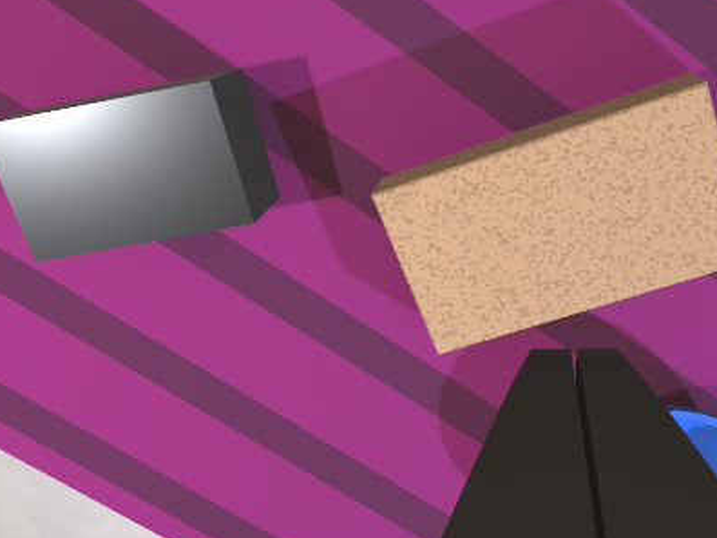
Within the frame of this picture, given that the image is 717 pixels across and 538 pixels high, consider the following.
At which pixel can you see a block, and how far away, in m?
(134, 165), 0.250 m

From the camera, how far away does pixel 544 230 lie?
24.0 cm

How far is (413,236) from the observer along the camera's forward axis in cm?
24.9

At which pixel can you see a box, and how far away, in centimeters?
(565,214), 23.6 centimeters

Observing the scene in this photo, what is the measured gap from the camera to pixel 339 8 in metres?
0.248

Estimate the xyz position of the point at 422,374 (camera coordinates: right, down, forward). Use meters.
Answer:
(0.025, 0.040, 0.292)

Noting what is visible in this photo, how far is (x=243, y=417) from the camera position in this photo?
0.313 m

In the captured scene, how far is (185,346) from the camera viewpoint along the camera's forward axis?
12.04 inches

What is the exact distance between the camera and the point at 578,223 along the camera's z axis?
0.776ft

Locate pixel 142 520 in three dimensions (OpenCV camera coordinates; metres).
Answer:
(-0.088, 0.105, 0.342)

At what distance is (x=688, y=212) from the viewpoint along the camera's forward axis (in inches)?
8.99

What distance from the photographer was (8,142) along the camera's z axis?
254 mm
